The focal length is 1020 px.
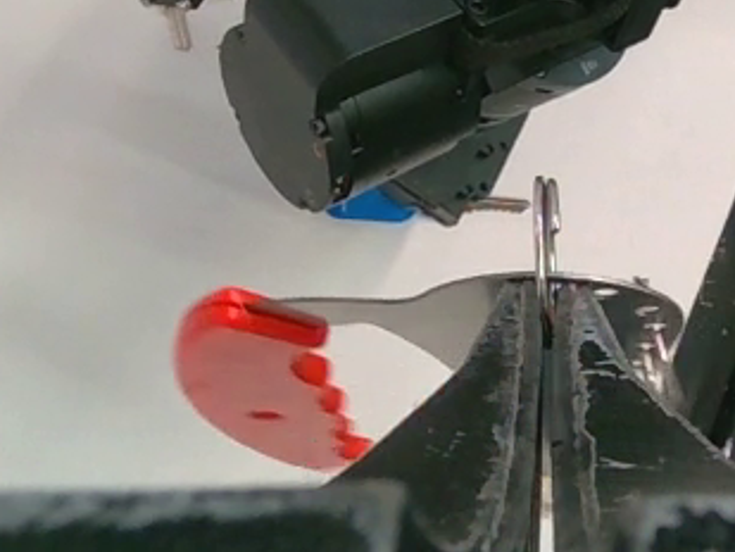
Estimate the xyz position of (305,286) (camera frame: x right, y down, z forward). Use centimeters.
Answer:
(-2.7, 0.4, 50.4)

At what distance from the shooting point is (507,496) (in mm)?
78

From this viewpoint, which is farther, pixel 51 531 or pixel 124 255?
pixel 124 255

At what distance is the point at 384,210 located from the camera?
504mm

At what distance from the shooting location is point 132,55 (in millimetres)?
562

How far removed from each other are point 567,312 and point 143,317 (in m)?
0.40

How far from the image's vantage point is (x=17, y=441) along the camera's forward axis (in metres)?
0.50

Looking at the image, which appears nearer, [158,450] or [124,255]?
[158,450]

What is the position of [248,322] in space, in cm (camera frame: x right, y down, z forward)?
(-1.9, 0.7, 18.1)

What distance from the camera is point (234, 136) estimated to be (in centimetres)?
53.7

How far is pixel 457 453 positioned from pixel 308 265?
0.42 m

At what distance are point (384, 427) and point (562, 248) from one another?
119 mm

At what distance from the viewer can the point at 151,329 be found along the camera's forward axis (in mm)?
506

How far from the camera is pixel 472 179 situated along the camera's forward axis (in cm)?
41.2

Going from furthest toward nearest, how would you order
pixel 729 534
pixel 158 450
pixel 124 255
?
pixel 124 255, pixel 158 450, pixel 729 534

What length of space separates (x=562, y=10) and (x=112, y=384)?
12.11 inches

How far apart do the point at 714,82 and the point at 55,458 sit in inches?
14.42

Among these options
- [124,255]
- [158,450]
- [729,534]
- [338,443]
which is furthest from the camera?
[124,255]

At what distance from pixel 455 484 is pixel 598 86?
47.1 centimetres

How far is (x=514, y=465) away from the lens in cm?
8.6

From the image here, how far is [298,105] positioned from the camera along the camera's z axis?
26.8 cm

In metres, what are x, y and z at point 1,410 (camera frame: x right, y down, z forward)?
(-0.160, 0.058, 0.502)

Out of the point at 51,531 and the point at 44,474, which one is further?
the point at 44,474
